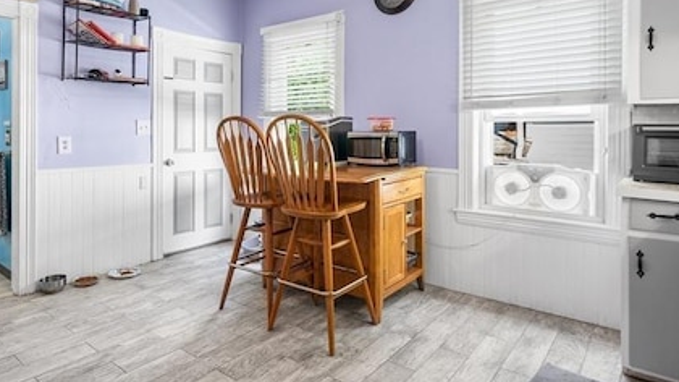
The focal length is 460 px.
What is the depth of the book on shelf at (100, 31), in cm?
348.6
